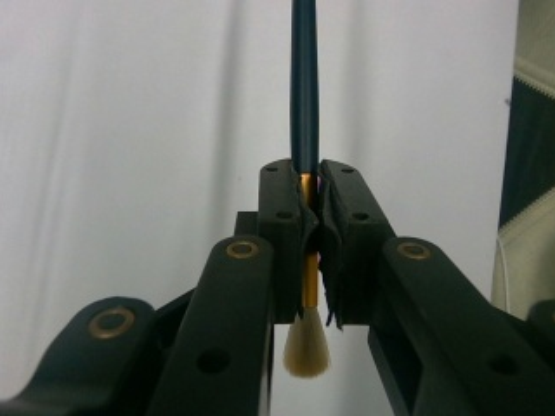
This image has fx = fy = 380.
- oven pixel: can't see any oven
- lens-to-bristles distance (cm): 9.6
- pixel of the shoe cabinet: not in view
